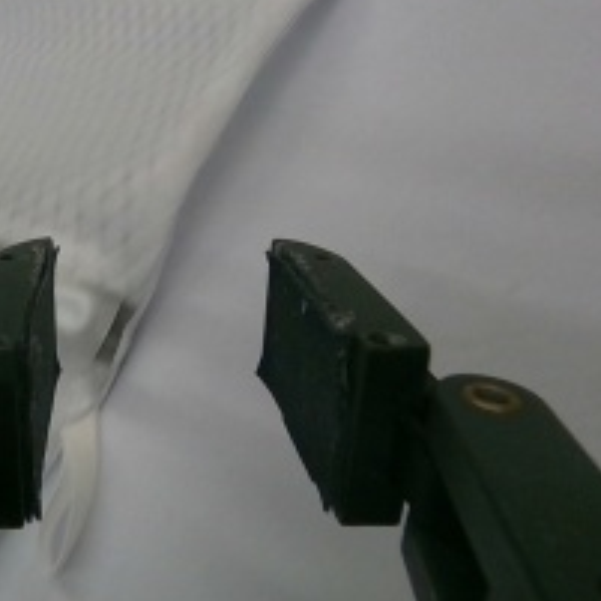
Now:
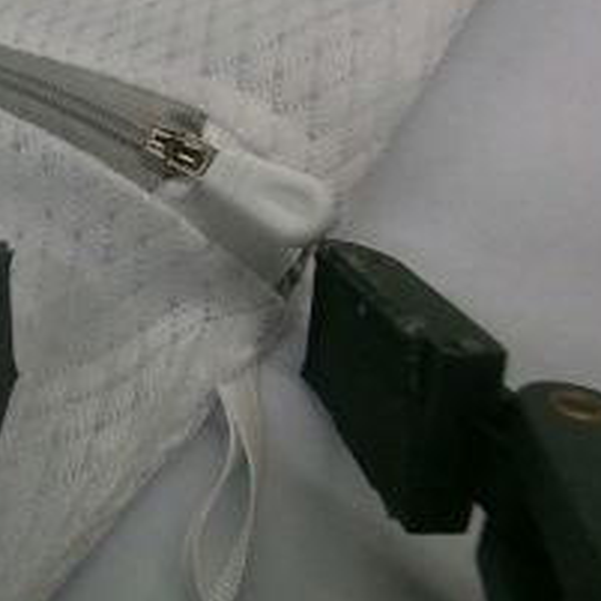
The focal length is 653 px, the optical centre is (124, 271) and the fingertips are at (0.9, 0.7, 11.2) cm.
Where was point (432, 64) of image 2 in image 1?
[201, 159]
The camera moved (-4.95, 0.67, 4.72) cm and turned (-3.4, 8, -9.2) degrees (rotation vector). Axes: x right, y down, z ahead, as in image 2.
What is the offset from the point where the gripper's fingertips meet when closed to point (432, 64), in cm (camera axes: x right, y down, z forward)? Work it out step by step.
In image 1: (201, 159)
Lens distortion: small
With the camera's turn undone = (201, 159) rotated by (3.4, -8, 9.2) degrees = (130, 126)
Disparity in x = 130 − 432 = -302 px
Pixels from centre = 130 − 124 = 6 px
Depth = (focal length × move right − pixels from centre × move ahead) ÷ disparity = (653 × (-4.95) − 6 × 4.72) ÷ (-302) = (-3232.35 − 28.32) ÷ (-302) = -3260.67 ÷ (-302) = 10.8 cm
Right of the camera = (x − centre x) × depth ÷ focal length = (432 − 124) × 10.8 ÷ 653 = 5.1 cm
Down from the camera = (y − centre y) × depth ÷ focal length = (64 − 271) × 10.8 ÷ 653 = -3.4 cm
Offset = (right, down, depth) − fingertips = (5.1, -3.4, 10.8) − (0.9, 0.7, 11.2) = (4.2, -4.1, -0.4) cm
Would closing now pinch that exact spot? no
